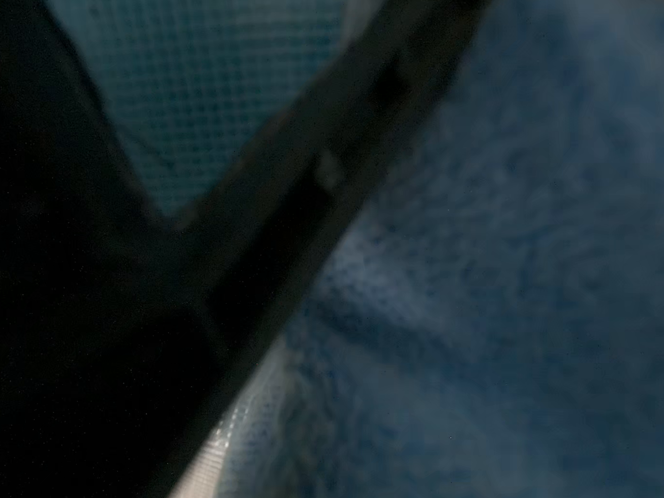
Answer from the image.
How far into the scene is the point at (x=316, y=478), counting from the camera? Give it in cm. Answer: approximately 7.0 cm
How far off is the point at (x=560, y=193) from the point at (x=583, y=192)? Give it in cm. Answer: approximately 0.4 cm
distance the point at (x=428, y=37) and the point at (x=577, y=343)
Give it in cm. Answer: approximately 6.9 cm
